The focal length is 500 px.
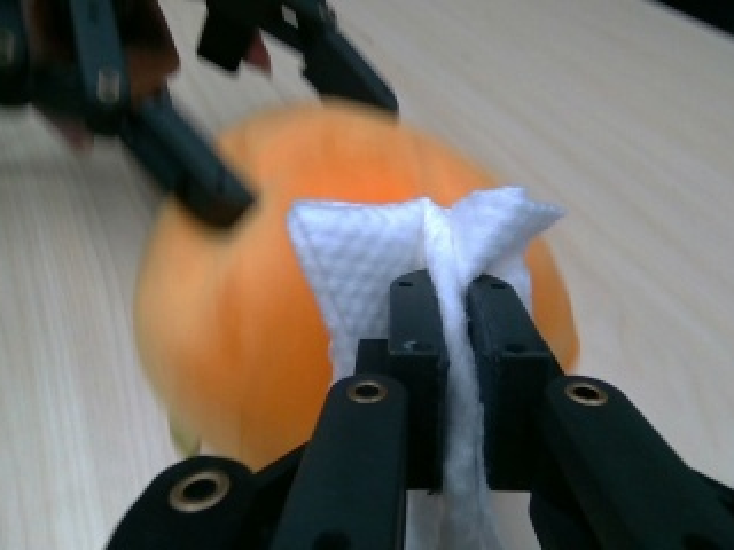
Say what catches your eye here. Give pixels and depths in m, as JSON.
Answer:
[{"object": "folded white wipe", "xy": [370, 260], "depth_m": 0.103}, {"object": "ball", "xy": [230, 333], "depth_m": 0.104}]

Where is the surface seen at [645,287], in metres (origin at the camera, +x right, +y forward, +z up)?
(0.135, 0.233, -0.006)

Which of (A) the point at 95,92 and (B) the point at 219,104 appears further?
(B) the point at 219,104

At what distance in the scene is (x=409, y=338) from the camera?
0.257ft

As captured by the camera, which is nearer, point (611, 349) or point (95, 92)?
point (95, 92)

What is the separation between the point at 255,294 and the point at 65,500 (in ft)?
0.40

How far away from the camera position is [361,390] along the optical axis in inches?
2.79

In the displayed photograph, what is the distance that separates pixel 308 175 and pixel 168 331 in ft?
0.16

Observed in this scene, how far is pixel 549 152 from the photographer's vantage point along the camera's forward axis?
308 mm

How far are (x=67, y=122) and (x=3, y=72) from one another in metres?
0.02

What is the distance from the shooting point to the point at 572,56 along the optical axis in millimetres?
400

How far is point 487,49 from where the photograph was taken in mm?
403

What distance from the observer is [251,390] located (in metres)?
0.10

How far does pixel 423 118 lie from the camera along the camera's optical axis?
1.081 ft

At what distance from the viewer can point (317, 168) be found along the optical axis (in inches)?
5.09

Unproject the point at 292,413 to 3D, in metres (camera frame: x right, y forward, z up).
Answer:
(-0.015, 0.104, -0.029)

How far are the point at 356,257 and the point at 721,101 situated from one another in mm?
393

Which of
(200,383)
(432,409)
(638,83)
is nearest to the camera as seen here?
(432,409)
